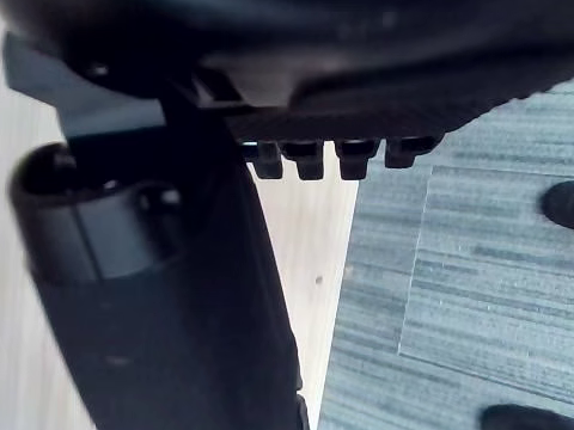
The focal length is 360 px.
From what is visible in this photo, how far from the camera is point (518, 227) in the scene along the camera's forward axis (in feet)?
1.69

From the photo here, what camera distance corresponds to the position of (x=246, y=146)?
9.2cm

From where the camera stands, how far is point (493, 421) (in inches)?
20.11

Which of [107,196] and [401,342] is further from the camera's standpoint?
[401,342]

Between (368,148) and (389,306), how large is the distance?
0.54m

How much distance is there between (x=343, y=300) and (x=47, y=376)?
47.2 centimetres

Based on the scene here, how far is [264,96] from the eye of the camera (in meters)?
0.06

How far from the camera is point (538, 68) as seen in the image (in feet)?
0.15

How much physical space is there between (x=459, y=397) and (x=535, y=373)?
0.12 meters

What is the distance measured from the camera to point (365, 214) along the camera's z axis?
0.62m

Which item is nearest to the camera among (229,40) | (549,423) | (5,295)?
(229,40)

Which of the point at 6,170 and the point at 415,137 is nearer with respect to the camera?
the point at 415,137

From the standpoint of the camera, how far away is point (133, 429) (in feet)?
0.20

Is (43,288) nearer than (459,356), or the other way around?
(43,288)

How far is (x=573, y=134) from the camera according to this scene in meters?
0.49

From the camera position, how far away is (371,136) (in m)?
0.08

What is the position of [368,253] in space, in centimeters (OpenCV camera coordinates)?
(14.3, 6.7, 61.3)

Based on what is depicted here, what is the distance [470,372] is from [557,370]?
117mm

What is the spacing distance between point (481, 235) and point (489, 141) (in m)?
0.15

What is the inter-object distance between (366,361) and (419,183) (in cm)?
31.7

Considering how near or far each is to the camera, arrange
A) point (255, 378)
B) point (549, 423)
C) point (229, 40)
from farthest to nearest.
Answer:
1. point (549, 423)
2. point (255, 378)
3. point (229, 40)

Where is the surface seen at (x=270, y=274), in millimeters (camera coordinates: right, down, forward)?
(-3, 12, 75)

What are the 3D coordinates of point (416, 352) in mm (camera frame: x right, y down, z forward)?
(213, 226, 569)
